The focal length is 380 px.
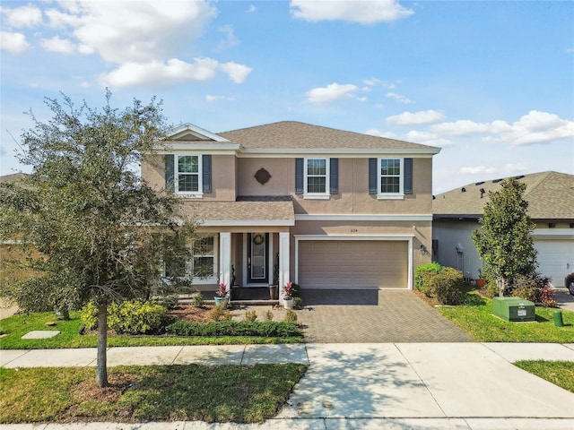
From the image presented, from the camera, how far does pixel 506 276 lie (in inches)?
540

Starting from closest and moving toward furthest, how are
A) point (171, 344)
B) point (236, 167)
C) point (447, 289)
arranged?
point (171, 344), point (447, 289), point (236, 167)

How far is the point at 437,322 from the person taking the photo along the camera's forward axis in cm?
1158

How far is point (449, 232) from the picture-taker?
20500 millimetres

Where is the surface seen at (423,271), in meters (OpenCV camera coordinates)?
(5.58, 2.32, 15.41)

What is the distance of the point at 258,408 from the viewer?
6293 mm

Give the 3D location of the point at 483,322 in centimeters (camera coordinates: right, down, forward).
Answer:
(594, 323, 1141)

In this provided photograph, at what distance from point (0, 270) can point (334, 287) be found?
12.3 meters

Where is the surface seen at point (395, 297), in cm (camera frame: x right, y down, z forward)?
(424, 325, 1481)

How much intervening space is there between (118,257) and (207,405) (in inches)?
116

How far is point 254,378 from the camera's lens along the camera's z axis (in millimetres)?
7422

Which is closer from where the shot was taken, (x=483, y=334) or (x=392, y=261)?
(x=483, y=334)

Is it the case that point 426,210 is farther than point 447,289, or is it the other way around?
point 426,210

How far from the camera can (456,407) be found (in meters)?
6.50

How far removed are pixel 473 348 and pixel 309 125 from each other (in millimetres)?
13061

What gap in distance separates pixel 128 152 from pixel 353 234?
1118 cm

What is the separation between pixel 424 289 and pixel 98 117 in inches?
503

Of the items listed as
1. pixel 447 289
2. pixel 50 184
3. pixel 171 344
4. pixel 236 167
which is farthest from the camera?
pixel 236 167

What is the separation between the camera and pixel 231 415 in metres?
6.13

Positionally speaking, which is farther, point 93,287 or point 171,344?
point 171,344

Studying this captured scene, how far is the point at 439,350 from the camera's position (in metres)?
9.17

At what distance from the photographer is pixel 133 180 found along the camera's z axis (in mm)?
6789

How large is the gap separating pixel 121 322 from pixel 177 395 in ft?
14.4
